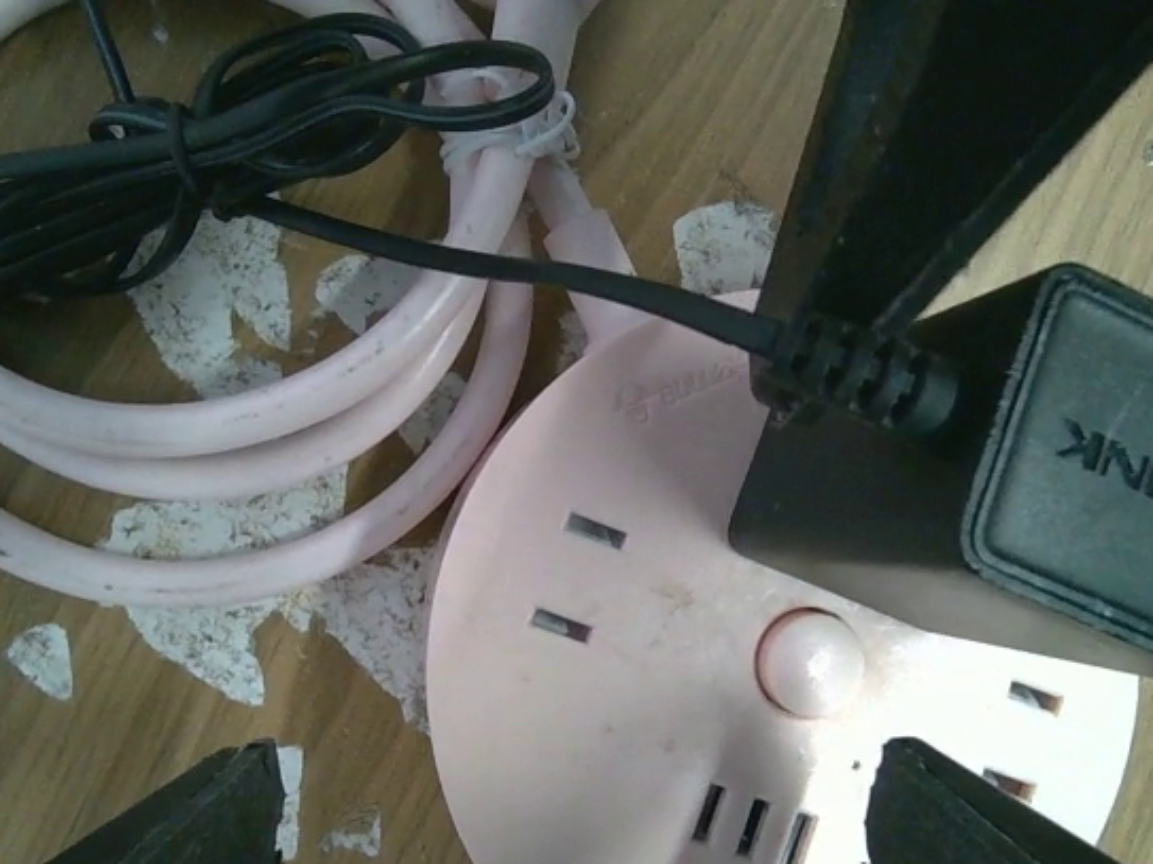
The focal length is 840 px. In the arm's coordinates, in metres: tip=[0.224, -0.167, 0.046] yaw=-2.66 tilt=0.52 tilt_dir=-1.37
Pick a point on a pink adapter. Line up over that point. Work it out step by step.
Pink adapter: pixel (665, 716)
Going straight down, the gripper lands at: (561, 775)
Gap right in the image ≈ 0.014 m
Gap up in the image ≈ 0.006 m
Image right, in the arm's axes = (cos(yaw), sin(yaw)) = (cos(-2.66), sin(-2.66)) = (-0.886, -0.463)
Image up, in the arm's axes = (-sin(yaw), cos(yaw)) = (0.463, -0.886)
Move = gap right · image right + gap up · image up = 0.014 · (-0.886, -0.463) + 0.006 · (0.463, -0.886) = (-0.010, -0.012) m
Goal = tip + move = (0.224, -0.167) + (-0.010, -0.012) = (0.214, -0.179) m
Length of the move = √((-0.010)² + (-0.012)²) = 0.016 m
Lined up before moving (within 0.02 m)? 0.016 < 0.02, so yes
